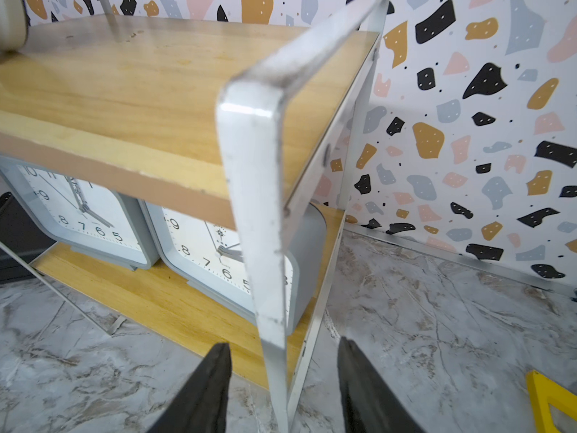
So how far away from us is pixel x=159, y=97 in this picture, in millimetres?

Approx. 99 mm.

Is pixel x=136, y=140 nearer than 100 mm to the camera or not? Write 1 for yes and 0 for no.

1

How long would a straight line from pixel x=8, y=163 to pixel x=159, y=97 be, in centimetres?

Approx. 23.5 cm.

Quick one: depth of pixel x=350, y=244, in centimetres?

Approx. 47.8 cm.

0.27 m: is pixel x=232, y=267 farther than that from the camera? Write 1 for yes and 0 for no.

0

